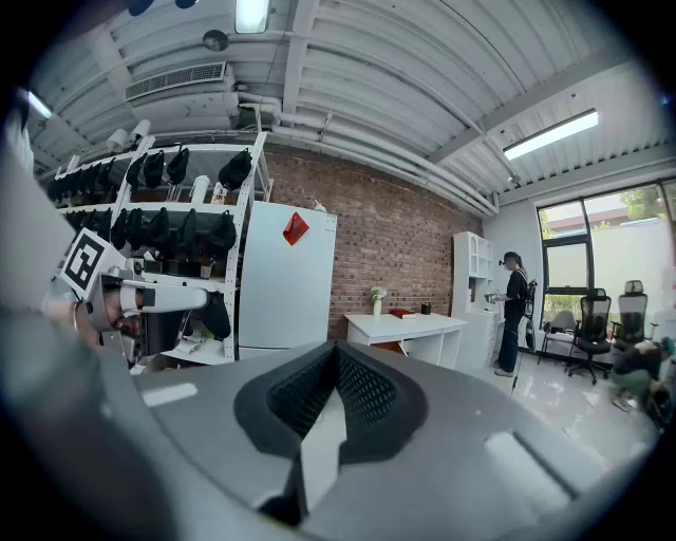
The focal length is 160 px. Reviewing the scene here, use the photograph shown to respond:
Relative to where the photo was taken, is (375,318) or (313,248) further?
(375,318)

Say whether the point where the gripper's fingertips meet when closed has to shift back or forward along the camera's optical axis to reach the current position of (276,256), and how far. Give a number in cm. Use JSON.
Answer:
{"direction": "forward", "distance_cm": 76.3}

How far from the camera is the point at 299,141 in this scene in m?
1.412

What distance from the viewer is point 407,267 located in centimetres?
193.9

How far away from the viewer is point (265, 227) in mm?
856

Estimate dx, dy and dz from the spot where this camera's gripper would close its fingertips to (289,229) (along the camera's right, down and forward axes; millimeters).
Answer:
(-274, -249, 778)

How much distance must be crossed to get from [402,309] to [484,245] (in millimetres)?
1862

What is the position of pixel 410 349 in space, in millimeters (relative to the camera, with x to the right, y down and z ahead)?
(873, 1044, 1732)

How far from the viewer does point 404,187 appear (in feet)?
6.611

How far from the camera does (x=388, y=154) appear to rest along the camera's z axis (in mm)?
1623

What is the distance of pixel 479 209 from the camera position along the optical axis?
7.932ft

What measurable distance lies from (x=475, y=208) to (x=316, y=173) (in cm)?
292.5

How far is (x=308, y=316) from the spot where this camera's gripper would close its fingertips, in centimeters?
86.7

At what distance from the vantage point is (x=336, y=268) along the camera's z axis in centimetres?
165.4

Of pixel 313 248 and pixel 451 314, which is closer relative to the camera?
pixel 313 248

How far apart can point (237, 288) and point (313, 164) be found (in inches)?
60.47

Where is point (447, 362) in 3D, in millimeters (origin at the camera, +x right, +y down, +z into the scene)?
(1267, 1159, 1488)

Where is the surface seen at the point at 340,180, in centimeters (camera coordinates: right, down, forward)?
(1.9, -96.7, 172.2)

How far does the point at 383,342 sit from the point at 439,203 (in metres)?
2.293

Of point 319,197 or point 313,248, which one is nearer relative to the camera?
point 313,248

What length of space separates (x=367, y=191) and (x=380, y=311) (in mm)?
1400

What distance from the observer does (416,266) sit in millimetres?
1989

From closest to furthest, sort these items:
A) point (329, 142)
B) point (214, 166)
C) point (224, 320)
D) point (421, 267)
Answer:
point (224, 320), point (214, 166), point (329, 142), point (421, 267)

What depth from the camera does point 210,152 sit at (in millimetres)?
745

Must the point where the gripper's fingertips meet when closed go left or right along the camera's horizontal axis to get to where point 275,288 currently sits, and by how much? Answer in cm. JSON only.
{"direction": "left", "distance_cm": 35.2}

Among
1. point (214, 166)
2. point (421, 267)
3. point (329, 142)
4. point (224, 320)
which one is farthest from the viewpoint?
point (421, 267)

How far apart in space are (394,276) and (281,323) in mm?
1438
